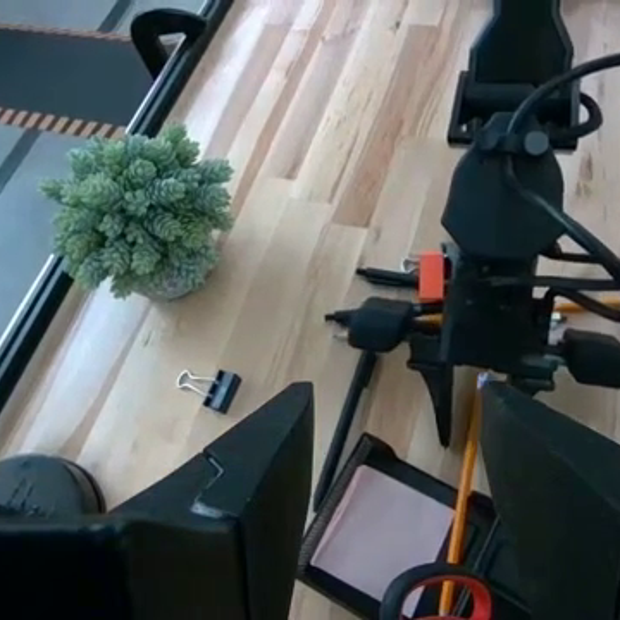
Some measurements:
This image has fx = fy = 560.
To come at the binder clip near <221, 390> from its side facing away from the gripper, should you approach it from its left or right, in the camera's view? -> left
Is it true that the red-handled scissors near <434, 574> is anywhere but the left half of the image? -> yes
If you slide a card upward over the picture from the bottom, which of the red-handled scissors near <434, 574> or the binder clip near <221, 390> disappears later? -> the binder clip
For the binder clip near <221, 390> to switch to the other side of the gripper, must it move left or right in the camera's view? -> right
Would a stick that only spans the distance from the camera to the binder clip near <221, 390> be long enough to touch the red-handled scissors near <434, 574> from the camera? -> yes
